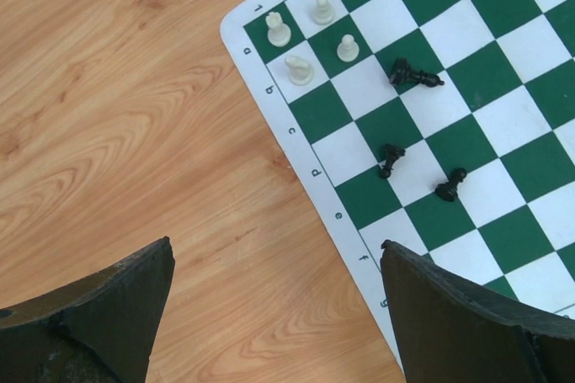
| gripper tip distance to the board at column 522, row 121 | 21.1 centimetres |
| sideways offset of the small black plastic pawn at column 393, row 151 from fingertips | Right by 8.2 centimetres |
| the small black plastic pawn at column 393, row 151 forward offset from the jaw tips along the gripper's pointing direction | 11.2 centimetres |
